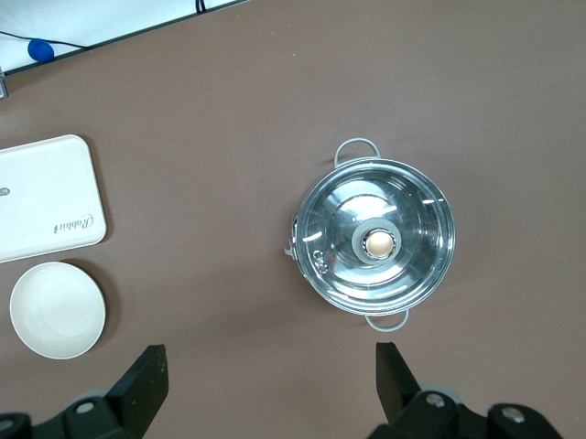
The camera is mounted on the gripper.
Input: Tell me the sideways distance I'd have to cover to line up with the pot at [373, 238]. Tell me briefly.
Output: 4.8 in right, roughly.
Input: From the fingertips, how far forward (along the gripper axis) is the pot at [373, 238]? Tell me briefly.
Output: About 12.9 in, forward only.
